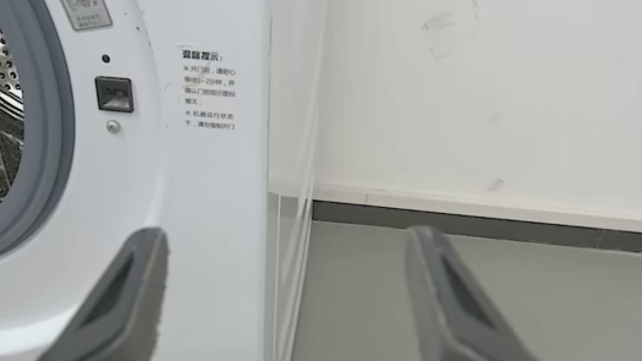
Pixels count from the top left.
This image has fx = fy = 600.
closest to lens, the point at (368,267) or the point at (4,315) = the point at (4,315)
the point at (248,328) depth value = 0.435 m
estimated depth of the point at (264,224) = 0.388 m
the point at (251,223) observed depth = 0.386 m
distance camera to the point at (141,54) = 0.354 m
real distance the point at (160,102) to the point at (141,54) = 0.030 m
